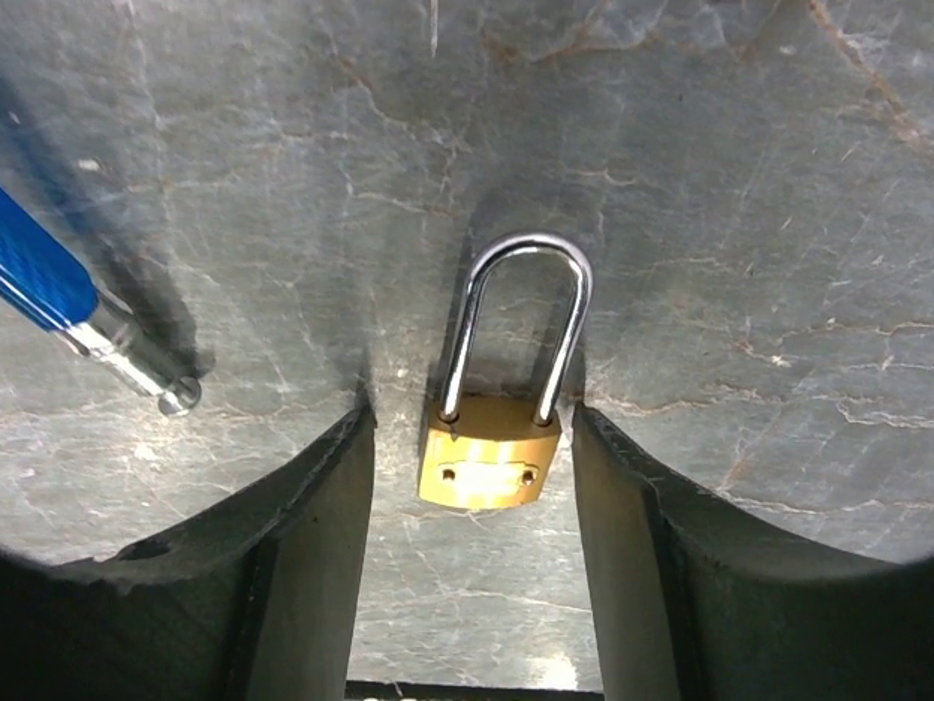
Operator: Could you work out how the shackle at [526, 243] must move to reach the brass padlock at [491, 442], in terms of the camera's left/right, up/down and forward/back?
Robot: left: 0.2 inches, down: 1.6 inches and forward: 0.8 inches
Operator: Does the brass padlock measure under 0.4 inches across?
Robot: no
